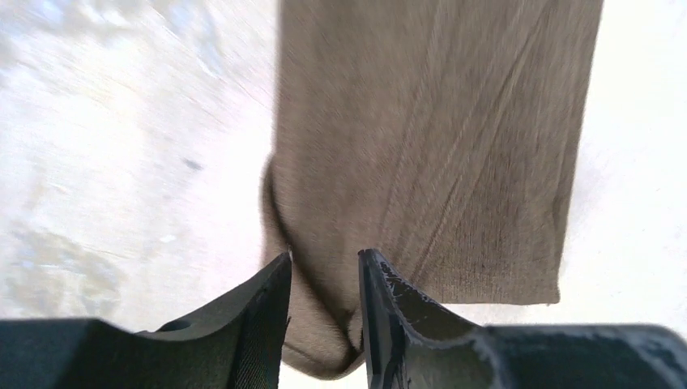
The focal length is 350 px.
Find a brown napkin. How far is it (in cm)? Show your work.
Pixel: (433, 87)
Edges: (263, 189), (570, 189)
Apparent size = 570 - 263 = 307 px
Actual size: about 16.2 cm
Depth = focal length * actual size / apparent size = 350 * 16.2 / 307 = 18.5 cm
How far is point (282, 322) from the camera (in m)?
0.125
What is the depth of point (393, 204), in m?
0.189
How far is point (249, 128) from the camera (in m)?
0.189
